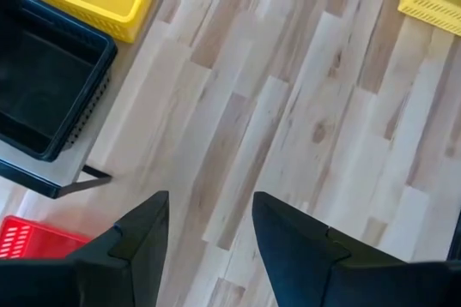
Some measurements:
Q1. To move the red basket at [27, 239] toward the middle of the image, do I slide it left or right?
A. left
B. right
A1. B.

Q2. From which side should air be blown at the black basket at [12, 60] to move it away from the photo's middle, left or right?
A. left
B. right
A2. B.

